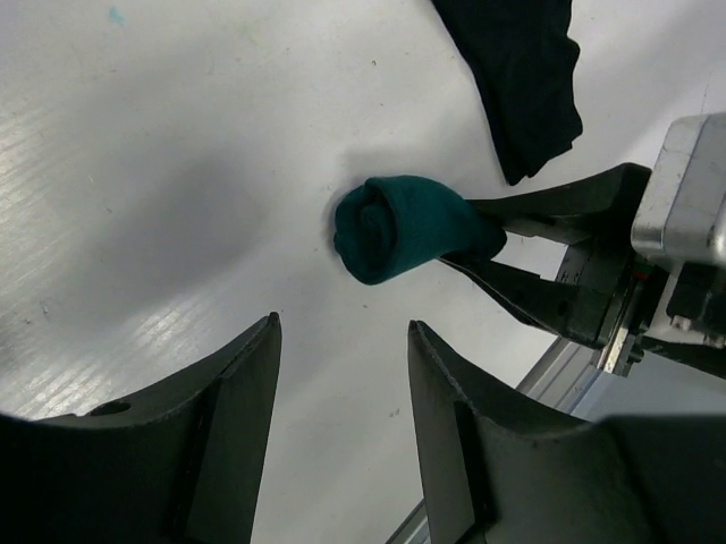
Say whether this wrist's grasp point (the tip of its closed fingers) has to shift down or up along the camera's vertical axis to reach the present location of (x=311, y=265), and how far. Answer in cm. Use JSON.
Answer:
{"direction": "up", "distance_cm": 2.3}

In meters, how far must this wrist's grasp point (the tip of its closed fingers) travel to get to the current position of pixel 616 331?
0.11

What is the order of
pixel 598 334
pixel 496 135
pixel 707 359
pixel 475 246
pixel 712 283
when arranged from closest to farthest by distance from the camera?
pixel 712 283
pixel 598 334
pixel 707 359
pixel 475 246
pixel 496 135

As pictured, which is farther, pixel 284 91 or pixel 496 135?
pixel 496 135

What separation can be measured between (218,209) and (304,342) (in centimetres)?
9.0

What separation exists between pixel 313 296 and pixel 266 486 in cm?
11.7

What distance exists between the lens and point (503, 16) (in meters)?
0.29

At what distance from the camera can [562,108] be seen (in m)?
0.33

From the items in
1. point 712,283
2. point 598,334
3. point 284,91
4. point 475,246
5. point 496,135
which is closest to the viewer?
point 712,283

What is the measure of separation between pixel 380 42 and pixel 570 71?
0.17 metres

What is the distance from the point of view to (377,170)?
10.41 inches

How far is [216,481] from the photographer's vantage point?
8.4 centimetres

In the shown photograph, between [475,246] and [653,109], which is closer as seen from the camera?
[475,246]

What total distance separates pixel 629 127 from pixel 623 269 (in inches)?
11.90

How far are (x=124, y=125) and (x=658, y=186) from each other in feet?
0.66

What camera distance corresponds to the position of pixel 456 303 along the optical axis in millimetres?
320

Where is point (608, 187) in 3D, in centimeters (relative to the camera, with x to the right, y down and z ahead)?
(9.9, -3.5, 17.6)

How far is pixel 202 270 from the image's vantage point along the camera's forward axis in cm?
22.0

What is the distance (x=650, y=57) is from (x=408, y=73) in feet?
0.92

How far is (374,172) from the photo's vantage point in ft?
0.86

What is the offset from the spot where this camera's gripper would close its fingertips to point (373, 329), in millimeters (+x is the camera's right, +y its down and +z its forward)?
(14, 17, 134)

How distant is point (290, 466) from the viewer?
268mm

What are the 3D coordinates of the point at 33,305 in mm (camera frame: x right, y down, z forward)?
(-138, 13, 185)

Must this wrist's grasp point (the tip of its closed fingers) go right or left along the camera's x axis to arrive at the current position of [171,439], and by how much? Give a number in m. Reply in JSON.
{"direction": "left", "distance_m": 0.022}

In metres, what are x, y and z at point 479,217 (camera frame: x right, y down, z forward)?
(0.065, -0.032, 0.246)

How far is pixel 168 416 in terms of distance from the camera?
0.07 metres

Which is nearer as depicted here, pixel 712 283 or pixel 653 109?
pixel 712 283
